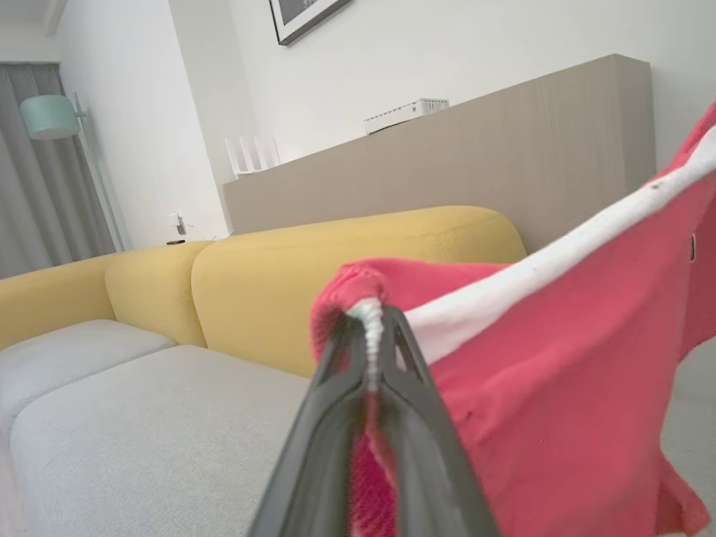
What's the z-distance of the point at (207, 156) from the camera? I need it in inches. ~71 inches
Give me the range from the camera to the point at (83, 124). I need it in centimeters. ~297 centimeters
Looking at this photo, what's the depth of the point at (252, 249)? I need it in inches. ~47 inches
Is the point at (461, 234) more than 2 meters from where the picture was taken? no
